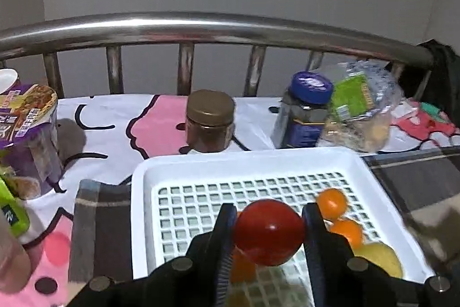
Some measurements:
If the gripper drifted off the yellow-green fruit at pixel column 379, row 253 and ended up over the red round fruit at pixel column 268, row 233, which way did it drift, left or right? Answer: left
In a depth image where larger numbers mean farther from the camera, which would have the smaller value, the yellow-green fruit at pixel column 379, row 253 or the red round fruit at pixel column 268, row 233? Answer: the red round fruit
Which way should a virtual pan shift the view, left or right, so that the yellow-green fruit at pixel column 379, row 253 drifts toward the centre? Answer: right
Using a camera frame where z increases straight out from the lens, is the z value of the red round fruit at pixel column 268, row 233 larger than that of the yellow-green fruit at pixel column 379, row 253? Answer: no
